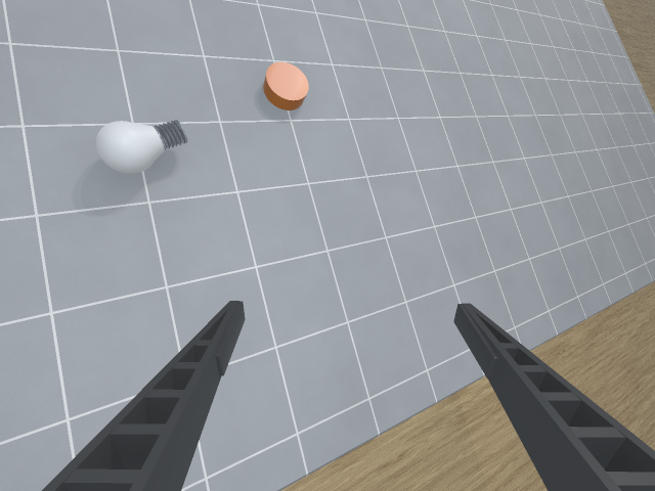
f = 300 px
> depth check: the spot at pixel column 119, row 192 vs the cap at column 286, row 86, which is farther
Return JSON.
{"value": "cap at column 286, row 86"}
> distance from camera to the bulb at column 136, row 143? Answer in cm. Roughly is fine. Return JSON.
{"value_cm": 16}
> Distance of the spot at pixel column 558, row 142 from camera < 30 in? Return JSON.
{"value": true}
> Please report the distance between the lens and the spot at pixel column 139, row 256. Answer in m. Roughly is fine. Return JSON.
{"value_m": 0.17}
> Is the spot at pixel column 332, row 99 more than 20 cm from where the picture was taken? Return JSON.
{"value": true}
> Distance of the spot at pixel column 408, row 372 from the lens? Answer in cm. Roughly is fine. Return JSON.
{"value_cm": 21}
